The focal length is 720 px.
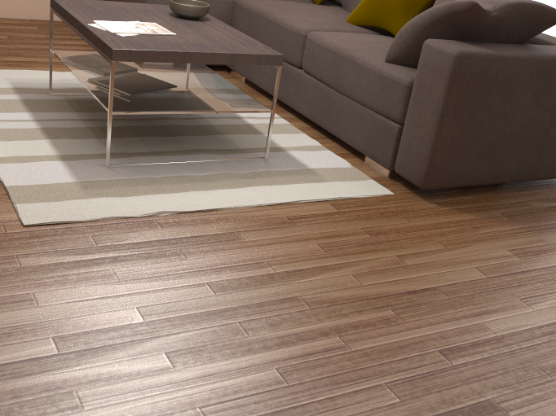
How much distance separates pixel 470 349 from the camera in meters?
2.42

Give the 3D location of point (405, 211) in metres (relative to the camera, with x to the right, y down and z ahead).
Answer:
(0.61, 0.02, 3.44)

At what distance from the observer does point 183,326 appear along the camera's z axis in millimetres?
2296

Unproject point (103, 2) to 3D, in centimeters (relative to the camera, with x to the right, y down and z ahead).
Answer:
(-97, -114, 407)

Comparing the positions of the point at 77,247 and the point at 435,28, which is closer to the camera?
the point at 77,247

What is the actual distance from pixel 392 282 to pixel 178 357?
0.98m

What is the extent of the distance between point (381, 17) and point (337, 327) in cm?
269

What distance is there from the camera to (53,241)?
105 inches

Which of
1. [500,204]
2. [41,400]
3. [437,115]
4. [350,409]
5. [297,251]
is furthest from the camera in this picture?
[500,204]

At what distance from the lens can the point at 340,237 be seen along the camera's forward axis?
10.1 feet

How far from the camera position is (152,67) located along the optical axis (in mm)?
4085

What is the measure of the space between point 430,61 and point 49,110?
80.2 inches

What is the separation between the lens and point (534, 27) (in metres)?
3.68

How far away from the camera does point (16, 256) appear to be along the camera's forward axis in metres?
2.54

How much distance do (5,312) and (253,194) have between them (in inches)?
53.9

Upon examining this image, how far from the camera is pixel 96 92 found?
351cm

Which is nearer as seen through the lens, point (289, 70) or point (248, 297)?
point (248, 297)

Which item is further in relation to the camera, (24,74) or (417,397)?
(24,74)

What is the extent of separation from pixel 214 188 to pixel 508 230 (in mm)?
1406

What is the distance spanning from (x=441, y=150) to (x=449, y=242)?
53 centimetres

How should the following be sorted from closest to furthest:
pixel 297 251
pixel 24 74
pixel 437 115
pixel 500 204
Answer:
pixel 297 251
pixel 437 115
pixel 500 204
pixel 24 74

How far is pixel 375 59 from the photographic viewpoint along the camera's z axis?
3.85 m

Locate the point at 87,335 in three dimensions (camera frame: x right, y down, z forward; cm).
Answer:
(-57, 38, 218)
